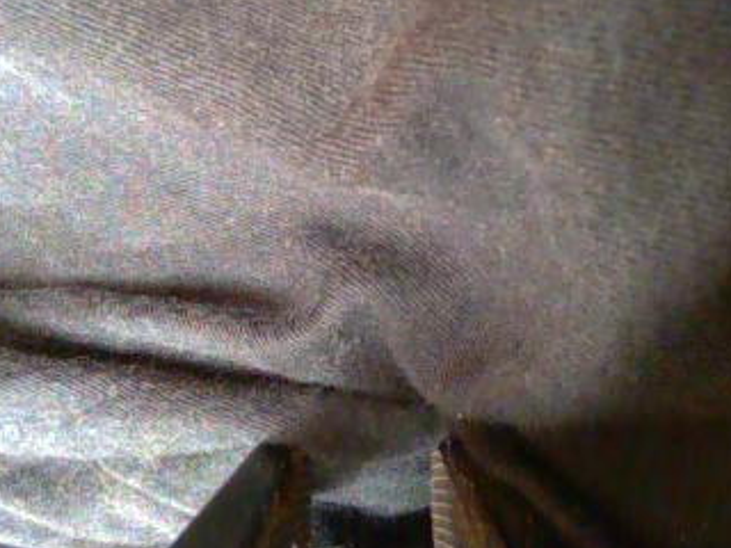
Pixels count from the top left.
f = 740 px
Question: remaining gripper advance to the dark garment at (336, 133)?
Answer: 6mm

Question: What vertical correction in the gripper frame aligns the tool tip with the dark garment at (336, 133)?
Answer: up: 44mm

